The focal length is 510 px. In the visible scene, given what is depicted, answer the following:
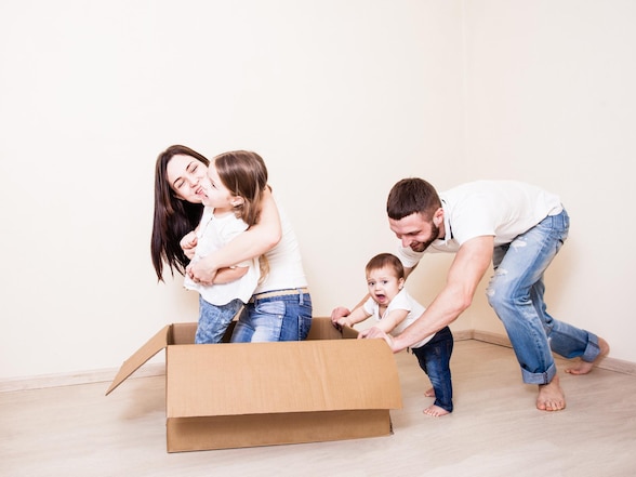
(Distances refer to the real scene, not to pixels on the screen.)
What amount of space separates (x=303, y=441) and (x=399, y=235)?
0.63m

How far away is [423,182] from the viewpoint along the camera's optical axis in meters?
1.49

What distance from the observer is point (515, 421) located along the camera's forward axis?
4.69ft

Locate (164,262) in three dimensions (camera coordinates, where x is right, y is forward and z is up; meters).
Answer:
(-0.61, 2.05, -0.09)

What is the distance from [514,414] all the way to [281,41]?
5.79 feet

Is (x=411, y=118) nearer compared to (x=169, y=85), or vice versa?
(x=169, y=85)

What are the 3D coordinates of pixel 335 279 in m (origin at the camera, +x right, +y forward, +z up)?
(0.08, 2.38, -0.19)

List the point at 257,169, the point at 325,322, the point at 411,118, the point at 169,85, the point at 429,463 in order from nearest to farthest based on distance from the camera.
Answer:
the point at 429,463 < the point at 257,169 < the point at 325,322 < the point at 169,85 < the point at 411,118

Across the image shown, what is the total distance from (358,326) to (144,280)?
987 millimetres

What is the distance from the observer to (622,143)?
1.86 meters

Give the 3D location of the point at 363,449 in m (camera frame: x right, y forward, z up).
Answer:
(0.11, 1.27, -0.52)

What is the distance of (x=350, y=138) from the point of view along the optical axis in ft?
7.94

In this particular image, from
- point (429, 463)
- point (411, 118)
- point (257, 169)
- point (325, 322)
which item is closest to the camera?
point (429, 463)

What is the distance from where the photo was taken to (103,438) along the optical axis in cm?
140

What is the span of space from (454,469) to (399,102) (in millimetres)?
1827

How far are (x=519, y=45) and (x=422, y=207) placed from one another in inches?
51.4

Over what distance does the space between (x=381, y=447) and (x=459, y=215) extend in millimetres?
654

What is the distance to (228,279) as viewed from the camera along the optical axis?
1509 millimetres

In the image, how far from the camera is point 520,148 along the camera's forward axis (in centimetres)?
231

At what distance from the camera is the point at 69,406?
1709mm

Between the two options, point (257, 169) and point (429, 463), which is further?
point (257, 169)

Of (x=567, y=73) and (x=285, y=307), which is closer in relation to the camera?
(x=285, y=307)

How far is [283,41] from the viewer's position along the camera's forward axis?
230 centimetres
